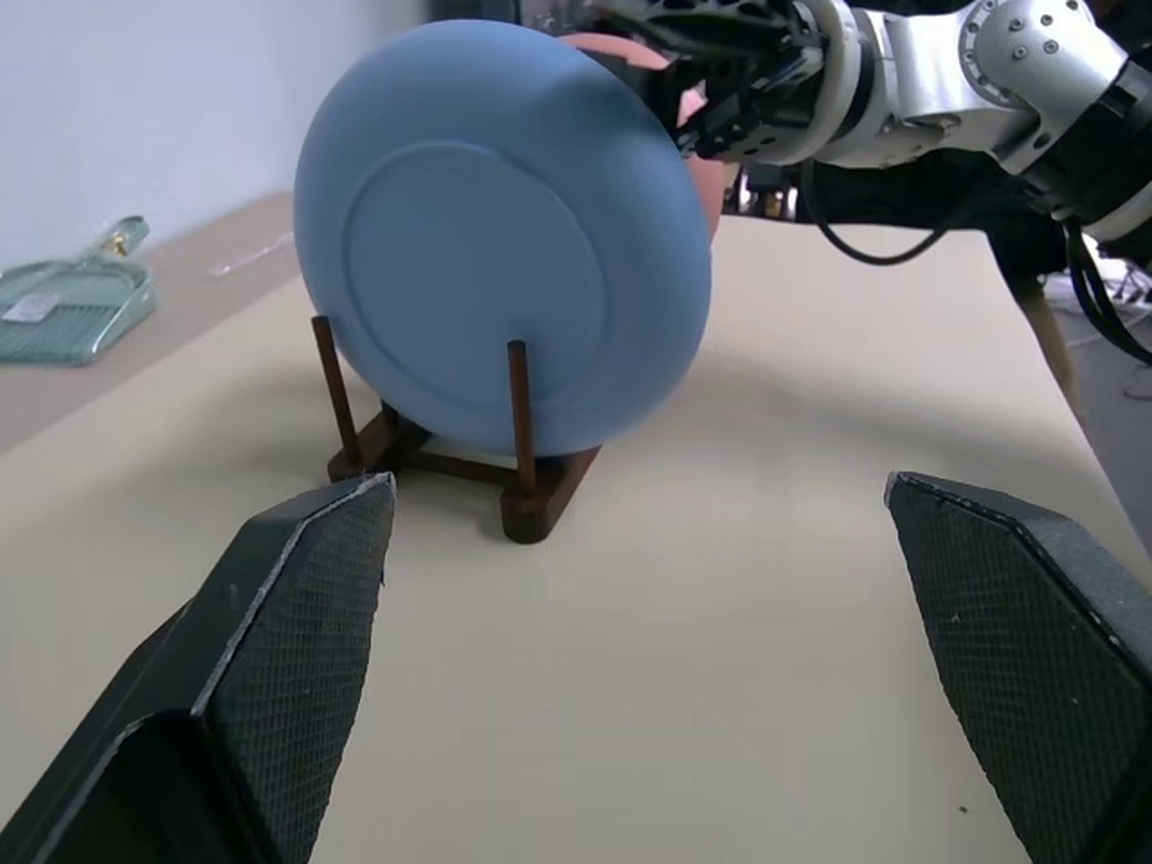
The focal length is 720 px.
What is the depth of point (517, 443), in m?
0.293
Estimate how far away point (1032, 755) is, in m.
0.070
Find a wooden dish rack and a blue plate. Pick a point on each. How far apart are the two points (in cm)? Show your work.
Wooden dish rack: pixel (524, 472), depth: about 30.1 cm
Blue plate: pixel (506, 236), depth: about 24.6 cm
Offset across the image: about 8.5 cm
Depth offset = 30.1 - 24.6 = 5.5 cm
Distance = sqrt(offset across the image^2 + depth offset^2) = sqrt(8.5^2 + 5.5^2) = 10.1 cm
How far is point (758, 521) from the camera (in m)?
0.330
